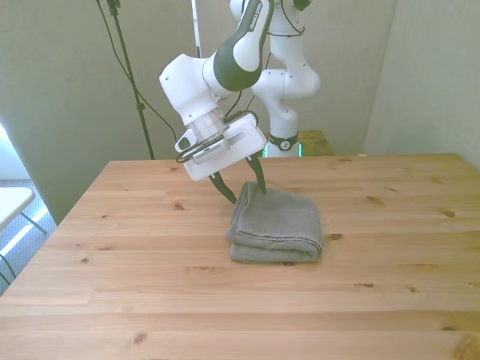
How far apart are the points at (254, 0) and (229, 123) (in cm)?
26.0
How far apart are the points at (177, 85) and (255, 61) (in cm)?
16.4
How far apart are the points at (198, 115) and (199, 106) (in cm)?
2.0
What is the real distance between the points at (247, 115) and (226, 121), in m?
0.051
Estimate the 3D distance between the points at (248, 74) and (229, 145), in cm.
15.5
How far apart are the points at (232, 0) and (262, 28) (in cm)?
14.7
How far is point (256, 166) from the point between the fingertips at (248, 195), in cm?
8.4
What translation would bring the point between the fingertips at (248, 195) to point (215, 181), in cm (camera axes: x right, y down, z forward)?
-7.9, -3.3, -0.8
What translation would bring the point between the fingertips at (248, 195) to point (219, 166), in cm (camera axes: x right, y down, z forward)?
-6.8, -6.7, -3.4
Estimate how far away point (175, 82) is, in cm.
60.1
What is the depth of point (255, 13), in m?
0.616
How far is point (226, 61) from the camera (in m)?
0.567
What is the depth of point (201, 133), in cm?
63.3
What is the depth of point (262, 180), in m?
0.691
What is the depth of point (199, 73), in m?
0.642
